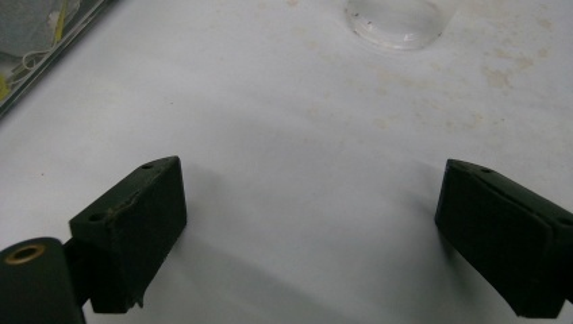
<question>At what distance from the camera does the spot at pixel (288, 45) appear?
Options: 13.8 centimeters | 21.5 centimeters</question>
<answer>13.8 centimeters</answer>
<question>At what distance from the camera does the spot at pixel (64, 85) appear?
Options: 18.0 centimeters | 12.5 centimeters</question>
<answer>12.5 centimeters</answer>
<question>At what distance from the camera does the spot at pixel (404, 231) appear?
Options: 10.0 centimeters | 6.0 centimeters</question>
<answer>10.0 centimeters</answer>
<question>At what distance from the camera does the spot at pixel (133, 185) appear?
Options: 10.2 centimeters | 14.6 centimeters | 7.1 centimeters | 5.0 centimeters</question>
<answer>7.1 centimeters</answer>
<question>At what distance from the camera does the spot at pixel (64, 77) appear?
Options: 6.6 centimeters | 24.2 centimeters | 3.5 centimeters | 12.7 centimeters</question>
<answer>12.7 centimeters</answer>
